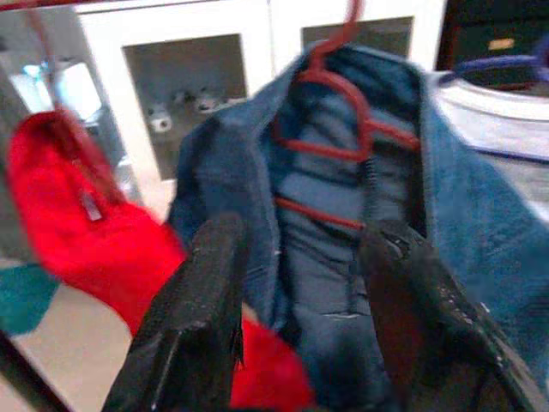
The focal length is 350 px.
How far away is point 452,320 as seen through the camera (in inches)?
2.40

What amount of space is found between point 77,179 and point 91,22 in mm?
588

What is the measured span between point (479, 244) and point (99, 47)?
31.48 inches

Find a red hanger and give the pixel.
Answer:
(331, 111)

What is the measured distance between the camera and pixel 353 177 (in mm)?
288

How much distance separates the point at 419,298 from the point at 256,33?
31.04 inches

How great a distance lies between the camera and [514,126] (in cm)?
31.3

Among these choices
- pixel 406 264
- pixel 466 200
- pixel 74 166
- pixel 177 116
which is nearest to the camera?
pixel 406 264

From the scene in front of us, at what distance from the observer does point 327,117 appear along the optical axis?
0.279 metres

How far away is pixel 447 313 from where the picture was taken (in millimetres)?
62

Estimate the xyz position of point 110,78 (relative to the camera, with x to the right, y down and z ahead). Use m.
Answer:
(-0.368, -0.279, 0.767)

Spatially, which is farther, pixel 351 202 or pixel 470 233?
pixel 351 202

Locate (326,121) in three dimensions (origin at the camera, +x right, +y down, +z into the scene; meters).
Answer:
(0.039, -0.067, 0.281)

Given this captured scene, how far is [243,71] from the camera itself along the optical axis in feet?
2.650

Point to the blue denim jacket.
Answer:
(343, 248)

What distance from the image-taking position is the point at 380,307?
8.6cm

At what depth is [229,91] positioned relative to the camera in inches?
33.77

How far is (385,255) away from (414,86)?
0.183 meters

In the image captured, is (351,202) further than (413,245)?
Yes
